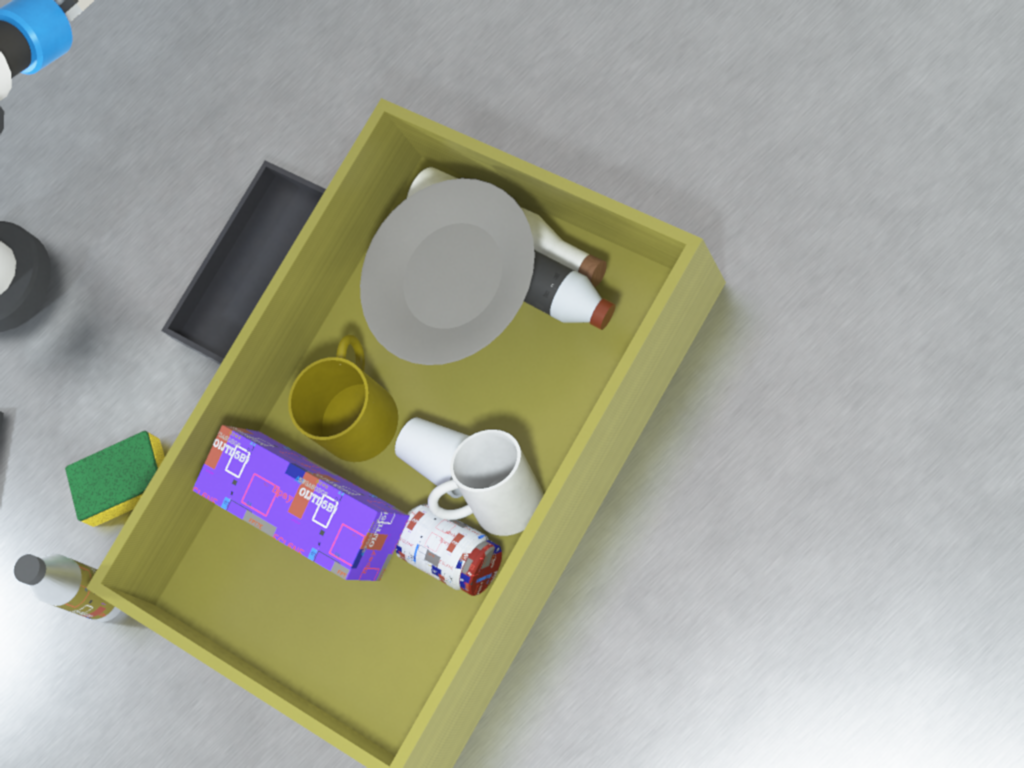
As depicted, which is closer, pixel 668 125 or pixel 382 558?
pixel 382 558

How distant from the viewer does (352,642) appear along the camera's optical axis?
6.003 ft

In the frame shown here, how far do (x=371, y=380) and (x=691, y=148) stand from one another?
1.389ft

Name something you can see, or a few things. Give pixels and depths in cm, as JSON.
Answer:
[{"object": "mug", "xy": [339, 404], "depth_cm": 191.6}]

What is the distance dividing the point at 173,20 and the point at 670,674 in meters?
1.02

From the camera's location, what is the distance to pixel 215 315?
2004 millimetres

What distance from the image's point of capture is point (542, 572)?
174.0 centimetres

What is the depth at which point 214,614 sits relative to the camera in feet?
6.19

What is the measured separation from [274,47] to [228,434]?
1.785ft

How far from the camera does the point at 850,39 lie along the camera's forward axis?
187.3 cm

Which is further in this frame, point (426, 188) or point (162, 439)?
point (162, 439)

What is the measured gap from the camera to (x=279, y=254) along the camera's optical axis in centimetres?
200.3

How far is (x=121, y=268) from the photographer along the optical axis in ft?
6.78

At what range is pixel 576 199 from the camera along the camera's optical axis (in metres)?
1.79

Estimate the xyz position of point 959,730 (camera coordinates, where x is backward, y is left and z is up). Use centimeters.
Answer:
(-162.4, -41.2, -31.9)

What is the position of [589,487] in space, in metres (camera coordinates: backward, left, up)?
(-1.750, -0.077, -0.103)

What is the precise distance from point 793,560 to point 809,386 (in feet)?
0.58

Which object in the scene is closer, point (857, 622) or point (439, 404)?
point (857, 622)
